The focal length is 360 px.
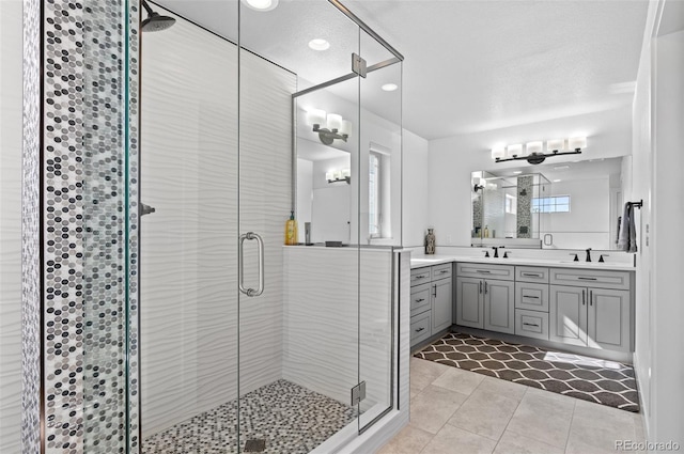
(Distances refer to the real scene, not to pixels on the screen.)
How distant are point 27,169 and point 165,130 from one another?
0.76 metres

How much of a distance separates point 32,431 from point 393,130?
7.78 feet

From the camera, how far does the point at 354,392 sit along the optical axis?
2.12 m

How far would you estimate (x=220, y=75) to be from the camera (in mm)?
1731

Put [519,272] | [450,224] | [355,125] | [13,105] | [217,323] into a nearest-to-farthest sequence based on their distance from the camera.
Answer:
[13,105] < [217,323] < [355,125] < [519,272] < [450,224]

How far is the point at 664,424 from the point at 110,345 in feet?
7.08

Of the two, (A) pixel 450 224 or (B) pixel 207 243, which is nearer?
(B) pixel 207 243

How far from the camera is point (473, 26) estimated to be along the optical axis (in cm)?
224

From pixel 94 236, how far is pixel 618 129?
4692 mm

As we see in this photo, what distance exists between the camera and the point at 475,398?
2586 millimetres

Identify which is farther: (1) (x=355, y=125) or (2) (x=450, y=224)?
(2) (x=450, y=224)

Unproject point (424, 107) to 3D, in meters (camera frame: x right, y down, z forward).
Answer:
(0.87, -1.26, 3.74)

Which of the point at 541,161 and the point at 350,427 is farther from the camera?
the point at 541,161

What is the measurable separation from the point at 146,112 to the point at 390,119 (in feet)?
5.30

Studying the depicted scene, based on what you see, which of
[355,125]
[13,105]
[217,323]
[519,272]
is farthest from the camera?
[519,272]

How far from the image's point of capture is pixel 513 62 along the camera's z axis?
2.72 m

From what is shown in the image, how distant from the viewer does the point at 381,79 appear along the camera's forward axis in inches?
92.7

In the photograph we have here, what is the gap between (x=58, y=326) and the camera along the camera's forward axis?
2.61ft

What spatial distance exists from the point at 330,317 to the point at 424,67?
2.07m

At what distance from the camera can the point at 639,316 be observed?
8.71ft

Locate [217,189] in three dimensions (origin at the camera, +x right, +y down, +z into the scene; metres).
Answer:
(-0.62, -0.19, 1.76)

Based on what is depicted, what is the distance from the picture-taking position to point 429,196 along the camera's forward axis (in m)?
5.07

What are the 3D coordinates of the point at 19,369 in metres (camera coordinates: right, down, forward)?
(-1.28, 0.56, 1.41)
